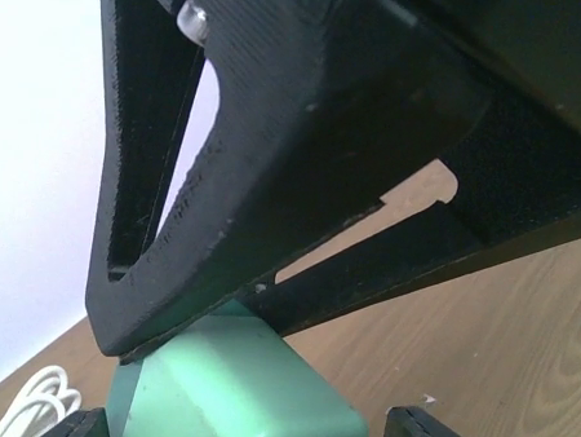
Operator: Need depth of the point at (x=154, y=53) from the camera. I need it in cm. Roughly is fine.
Robot: 8 cm
Operator: How much distance separates the camera from the point at (x=389, y=217) (cm)? Roughly is fine.
Robot: 52 cm
Operator: depth from camera for the point at (x=124, y=316)
I need it in cm. Roughly is fine.
Robot: 8 cm
Operator: Checking: how far is the point at (x=324, y=327) from my camera right now (cm)? Roughly is fine.
Robot: 40 cm
Operator: which one closer to camera, the point at (x=3, y=263) or the point at (x=422, y=92)?
Robot: the point at (x=422, y=92)
Operator: Find out if the point at (x=164, y=367) is farther than 10 cm from the camera
Robot: no
Operator: Estimate, in the real 3D scene, the distance from the point at (x=154, y=53) to the point at (x=164, y=367). I need it in cm. Roughly is fine.
Robot: 5 cm
